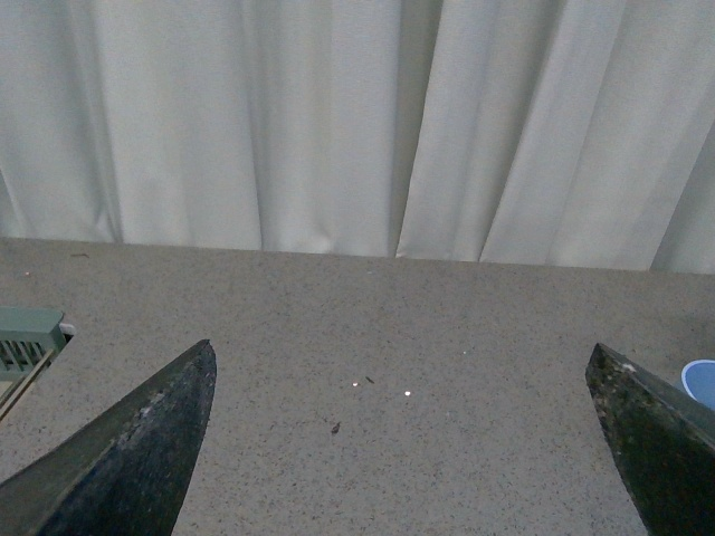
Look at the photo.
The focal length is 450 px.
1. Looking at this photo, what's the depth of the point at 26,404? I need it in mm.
About 414 millimeters from the camera.
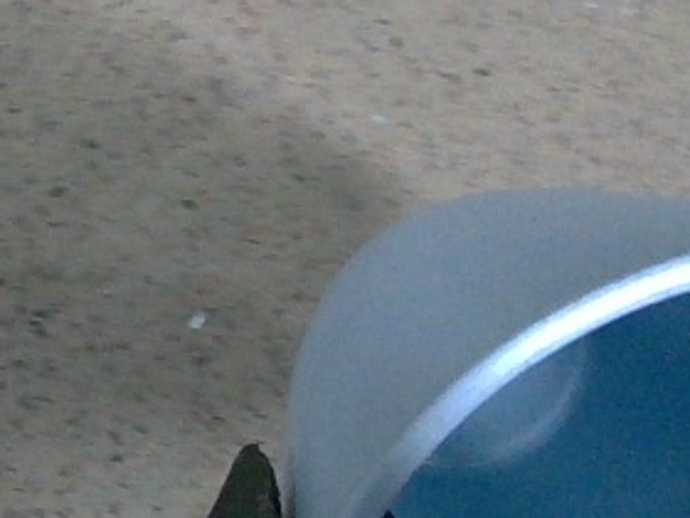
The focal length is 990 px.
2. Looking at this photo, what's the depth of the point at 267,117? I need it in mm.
About 229 millimeters from the camera.
